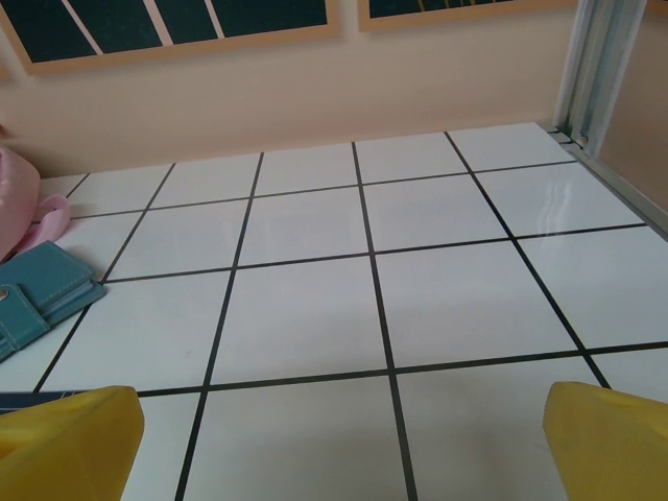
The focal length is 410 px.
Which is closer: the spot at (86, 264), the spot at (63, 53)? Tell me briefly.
Looks like the spot at (86, 264).

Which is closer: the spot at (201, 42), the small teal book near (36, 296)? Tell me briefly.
Looks like the small teal book near (36, 296).

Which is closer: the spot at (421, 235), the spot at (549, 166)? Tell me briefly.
Looks like the spot at (421, 235).

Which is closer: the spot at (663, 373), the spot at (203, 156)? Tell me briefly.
Looks like the spot at (663, 373).

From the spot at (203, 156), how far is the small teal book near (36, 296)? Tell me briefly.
About 0.251 m.

